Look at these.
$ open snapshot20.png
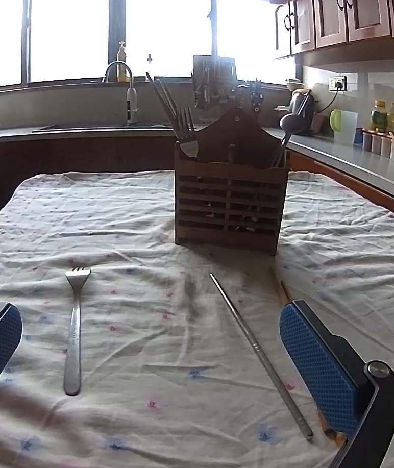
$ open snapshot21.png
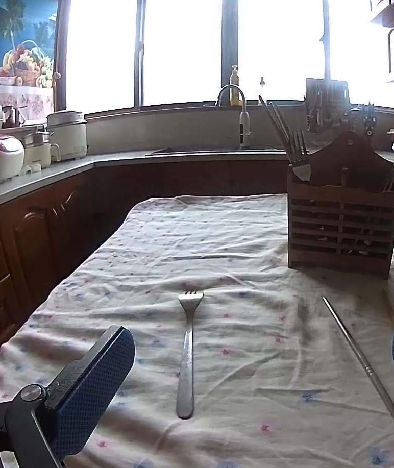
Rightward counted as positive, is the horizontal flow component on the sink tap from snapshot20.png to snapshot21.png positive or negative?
positive
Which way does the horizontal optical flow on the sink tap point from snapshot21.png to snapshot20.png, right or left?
left
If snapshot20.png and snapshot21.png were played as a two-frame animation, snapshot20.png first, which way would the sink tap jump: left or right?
right
